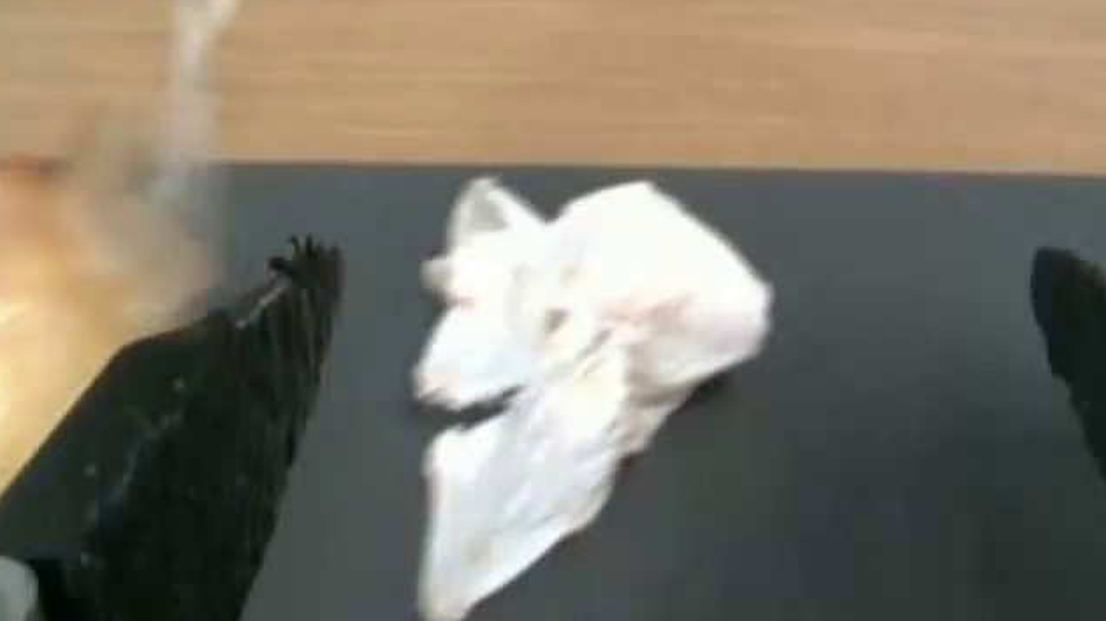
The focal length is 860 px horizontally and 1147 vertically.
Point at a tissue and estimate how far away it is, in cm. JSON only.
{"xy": [577, 343], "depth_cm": 21.7}
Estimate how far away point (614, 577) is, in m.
0.203
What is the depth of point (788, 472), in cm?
22.7
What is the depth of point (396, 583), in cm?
19.5
